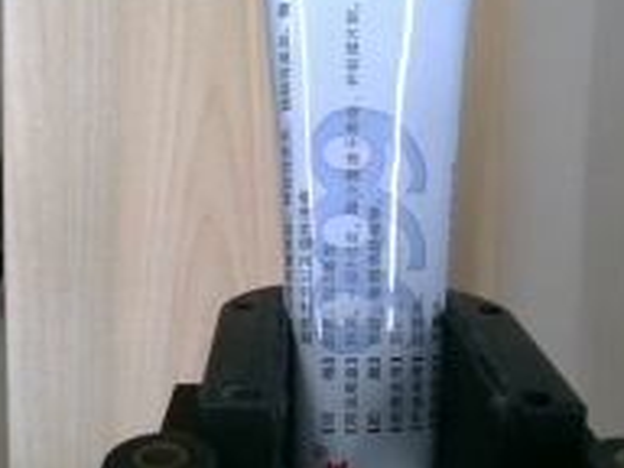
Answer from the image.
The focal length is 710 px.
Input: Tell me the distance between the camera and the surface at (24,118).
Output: 9.3 in
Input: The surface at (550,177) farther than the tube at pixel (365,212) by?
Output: 6.7 in
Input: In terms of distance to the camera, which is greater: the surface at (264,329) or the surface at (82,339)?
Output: The surface at (82,339)
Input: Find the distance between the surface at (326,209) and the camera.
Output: 3.5 in
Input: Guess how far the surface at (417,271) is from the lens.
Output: 3.5 in
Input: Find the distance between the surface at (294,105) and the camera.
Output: 3.5 in
